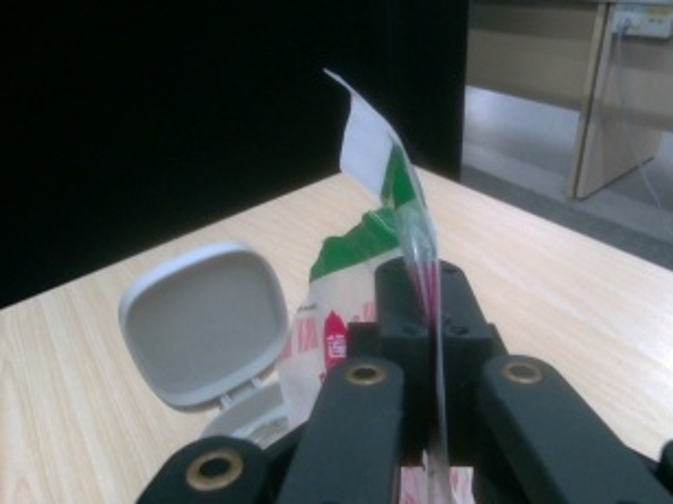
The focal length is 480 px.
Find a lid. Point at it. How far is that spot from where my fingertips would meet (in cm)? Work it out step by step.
Where the fingertips would meet: at (407, 290), depth ≈ 11.2 cm
Lid: at (204, 307), depth ≈ 22.1 cm
Ahead = object depth - fingertip depth = 22.1 - 11.2 = 10.9 cm
Right of the fingertips ≈ -8.5 cm
Down from the fingertips ≈ 1.4 cm
Distance = √(ahead² + right² + down²) = √(10.9² + (-8.5)² + 1.4²) = 13.9 cm
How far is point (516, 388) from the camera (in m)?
0.066
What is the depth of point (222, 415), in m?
0.233
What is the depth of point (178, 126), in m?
0.830
